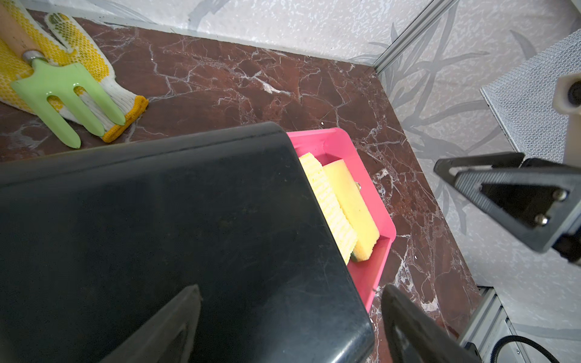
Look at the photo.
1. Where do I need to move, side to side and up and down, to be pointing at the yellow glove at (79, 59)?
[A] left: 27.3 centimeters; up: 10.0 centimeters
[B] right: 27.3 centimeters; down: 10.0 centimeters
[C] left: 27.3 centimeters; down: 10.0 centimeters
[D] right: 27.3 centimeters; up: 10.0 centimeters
A
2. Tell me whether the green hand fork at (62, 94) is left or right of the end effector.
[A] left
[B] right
A
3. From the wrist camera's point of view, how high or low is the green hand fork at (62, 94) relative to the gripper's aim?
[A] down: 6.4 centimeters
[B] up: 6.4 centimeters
B
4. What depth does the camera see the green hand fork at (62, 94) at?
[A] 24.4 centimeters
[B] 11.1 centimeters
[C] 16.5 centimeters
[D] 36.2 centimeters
A
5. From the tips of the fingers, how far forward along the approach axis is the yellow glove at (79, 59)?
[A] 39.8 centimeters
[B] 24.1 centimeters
B
